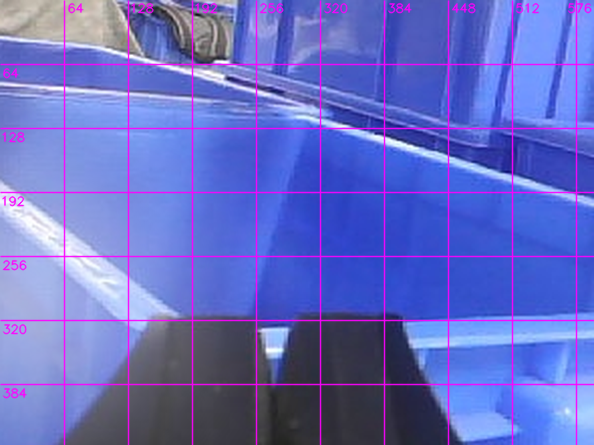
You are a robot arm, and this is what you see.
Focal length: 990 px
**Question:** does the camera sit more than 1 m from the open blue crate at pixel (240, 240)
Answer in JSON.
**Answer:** {"estimate": false}

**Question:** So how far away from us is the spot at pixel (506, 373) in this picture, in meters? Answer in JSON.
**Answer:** {"estimate_m": 0.287}

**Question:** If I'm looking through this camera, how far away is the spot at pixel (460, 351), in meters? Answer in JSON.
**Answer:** {"estimate_m": 0.274}

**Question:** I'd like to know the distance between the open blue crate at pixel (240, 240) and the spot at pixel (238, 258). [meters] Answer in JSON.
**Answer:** {"estimate_m": 0.014}

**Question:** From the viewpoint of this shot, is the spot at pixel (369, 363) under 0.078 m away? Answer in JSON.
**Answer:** {"estimate": false}

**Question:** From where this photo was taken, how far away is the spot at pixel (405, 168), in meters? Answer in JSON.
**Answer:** {"estimate_m": 0.624}

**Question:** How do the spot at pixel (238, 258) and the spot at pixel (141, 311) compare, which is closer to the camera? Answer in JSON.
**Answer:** {"estimate": "spot at pixel (141, 311)"}

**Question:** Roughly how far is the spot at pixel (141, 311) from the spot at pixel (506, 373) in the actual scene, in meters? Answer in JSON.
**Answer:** {"estimate_m": 0.103}

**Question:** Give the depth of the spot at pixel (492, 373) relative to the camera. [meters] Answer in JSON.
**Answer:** {"estimate_m": 0.284}

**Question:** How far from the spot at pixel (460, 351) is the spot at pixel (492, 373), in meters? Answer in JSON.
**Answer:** {"estimate_m": 0.015}

